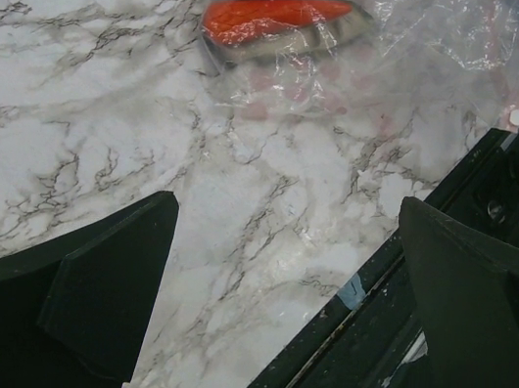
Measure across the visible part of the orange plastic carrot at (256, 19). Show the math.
True size ~ 14.7 cm
Endpoints: (203, 25), (350, 10)
Size in the image = sqrt((350 - 203)**2 + (25 - 10)**2) = 148 px
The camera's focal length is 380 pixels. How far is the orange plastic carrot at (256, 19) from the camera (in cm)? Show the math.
Distance from the camera = focal length * true size / size in the image = 380 * 14.7 / 148 = 37.7 cm
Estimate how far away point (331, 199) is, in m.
0.39
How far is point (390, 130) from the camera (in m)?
0.45
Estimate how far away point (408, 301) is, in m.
0.39
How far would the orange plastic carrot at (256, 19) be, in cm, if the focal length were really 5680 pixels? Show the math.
Distance from the camera = focal length * true size / size in the image = 5680 * 14.7 / 148 = 564.2 cm
